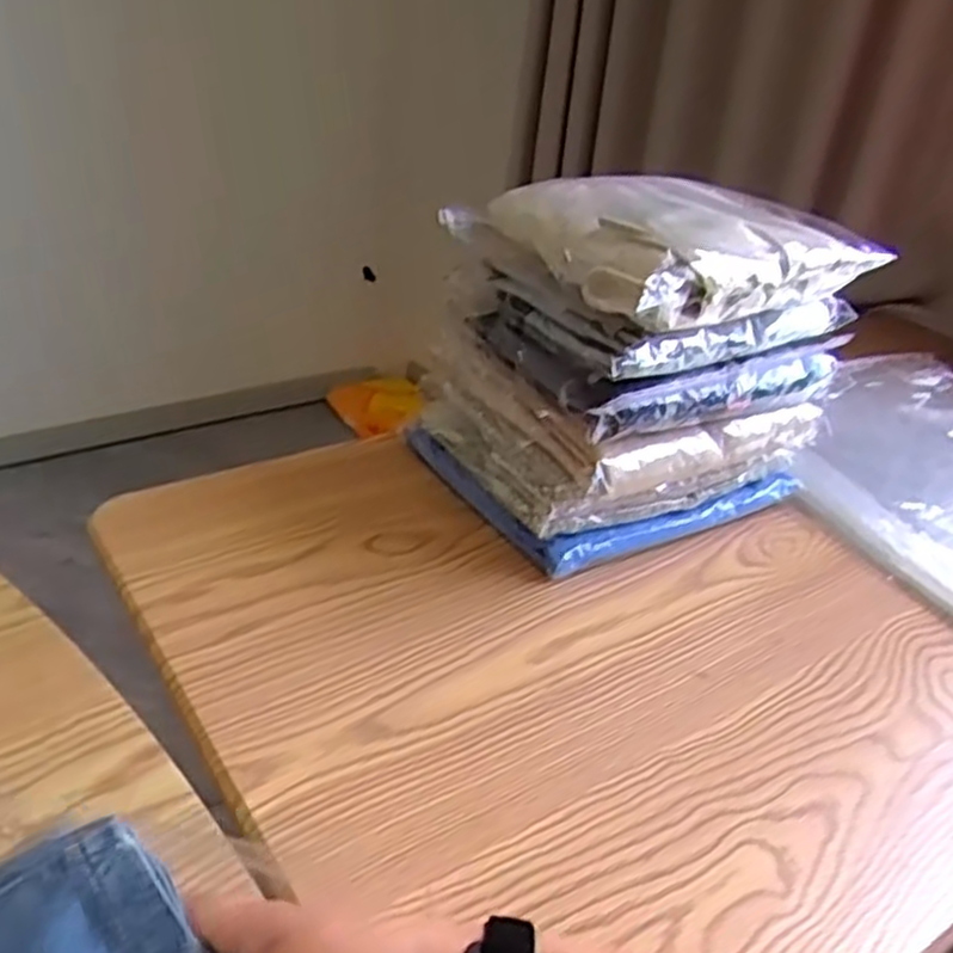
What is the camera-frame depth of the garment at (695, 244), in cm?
66.5
